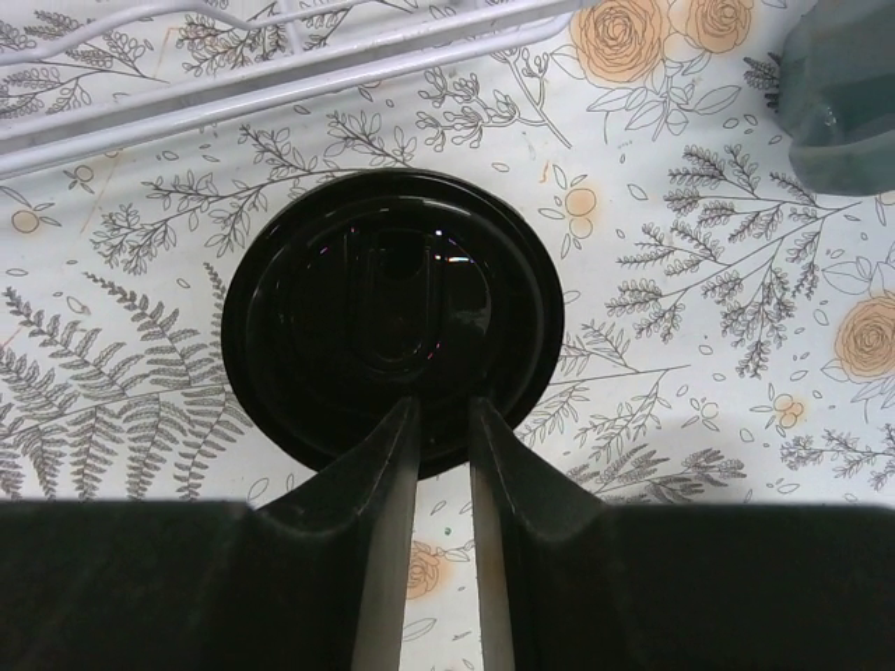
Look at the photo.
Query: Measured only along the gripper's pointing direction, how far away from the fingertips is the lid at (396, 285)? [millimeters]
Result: I'd say 24 millimeters.
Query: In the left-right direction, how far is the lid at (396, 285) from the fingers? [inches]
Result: Roughly 0.5 inches to the left.
